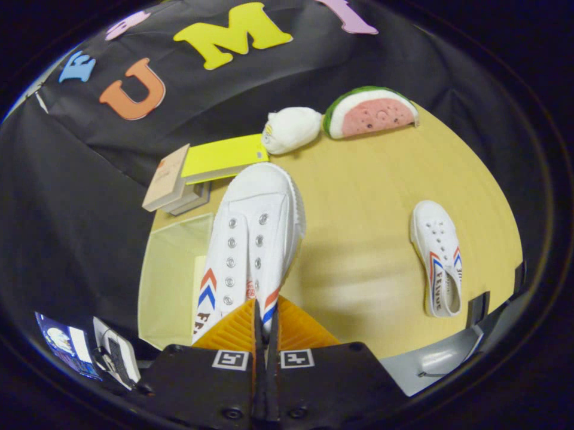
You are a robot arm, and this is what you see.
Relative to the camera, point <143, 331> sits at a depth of 23.0 centimeters.
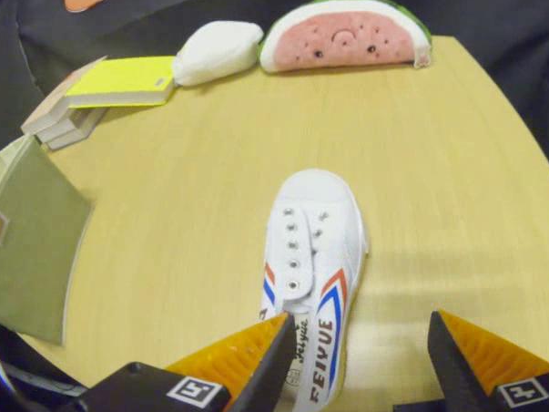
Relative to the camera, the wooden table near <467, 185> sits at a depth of 24.8 centimeters.
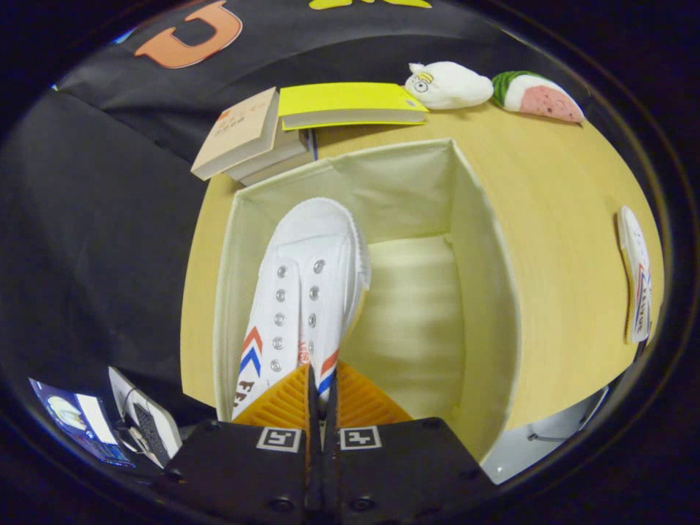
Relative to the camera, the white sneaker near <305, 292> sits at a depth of 13.7 centimeters.
